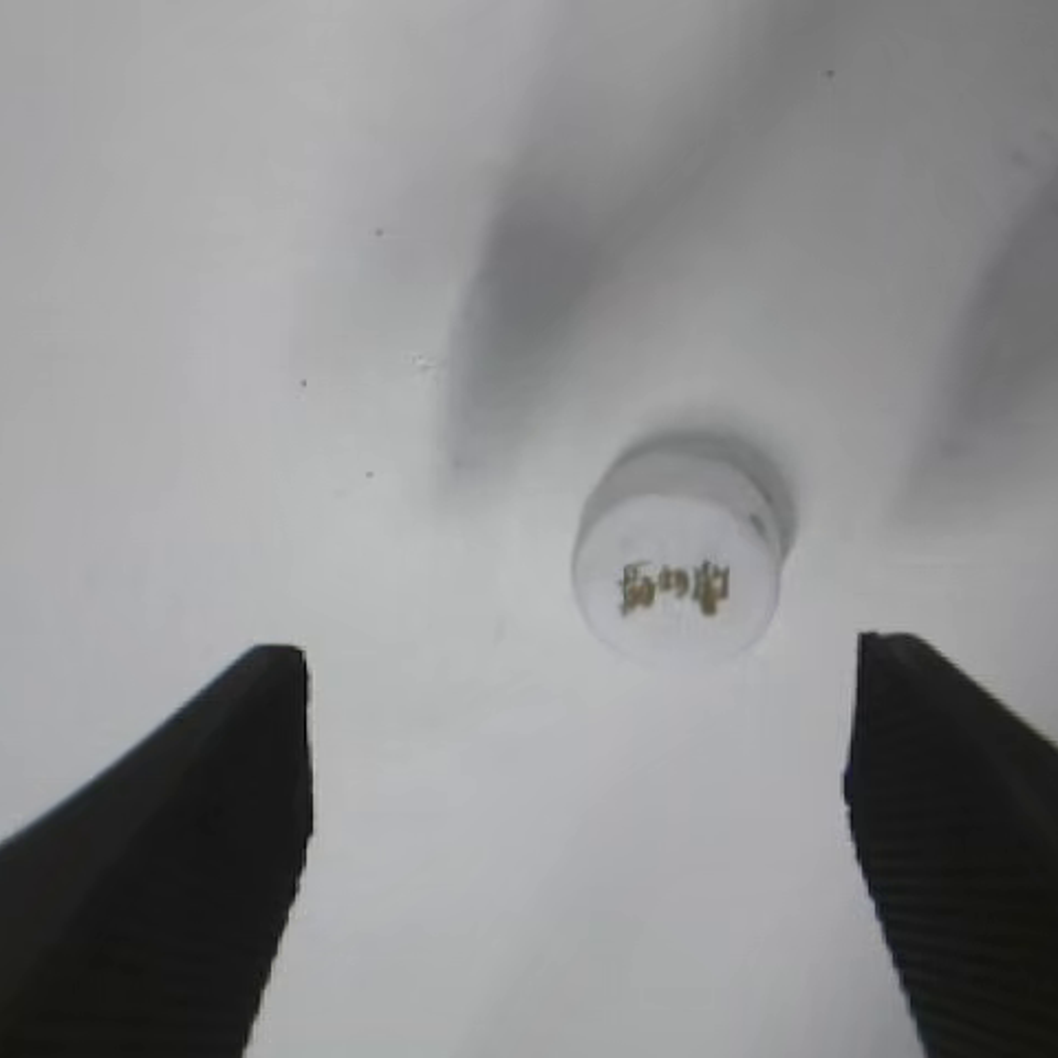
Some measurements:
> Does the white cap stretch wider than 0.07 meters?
no
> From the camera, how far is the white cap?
Somewhere near 0.144 meters.
